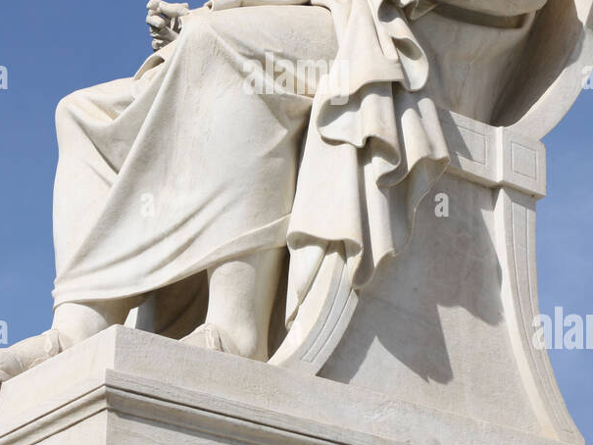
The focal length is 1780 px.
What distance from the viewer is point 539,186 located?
6.55 meters

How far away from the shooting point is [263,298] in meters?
5.97

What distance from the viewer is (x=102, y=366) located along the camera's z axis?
521 cm

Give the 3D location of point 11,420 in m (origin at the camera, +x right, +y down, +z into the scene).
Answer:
(-0.88, 0.61, 5.51)

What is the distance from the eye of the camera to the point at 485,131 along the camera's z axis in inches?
253

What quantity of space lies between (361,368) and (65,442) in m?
1.09

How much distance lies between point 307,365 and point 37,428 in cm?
88

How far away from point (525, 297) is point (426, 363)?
550mm

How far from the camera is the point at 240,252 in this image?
19.3 feet

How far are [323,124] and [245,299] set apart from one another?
0.63m

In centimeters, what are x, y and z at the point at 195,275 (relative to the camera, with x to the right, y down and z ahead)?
(-35, 19, 624)

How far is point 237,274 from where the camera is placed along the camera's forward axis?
5.91m

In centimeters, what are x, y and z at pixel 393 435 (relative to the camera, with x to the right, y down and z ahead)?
(31, 67, 570)

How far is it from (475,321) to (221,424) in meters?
1.28

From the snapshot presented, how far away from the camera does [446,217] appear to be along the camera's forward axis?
6255 mm

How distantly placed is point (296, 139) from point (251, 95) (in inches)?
9.0

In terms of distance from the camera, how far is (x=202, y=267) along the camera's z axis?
592 cm

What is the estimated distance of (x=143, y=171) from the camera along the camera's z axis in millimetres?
6078
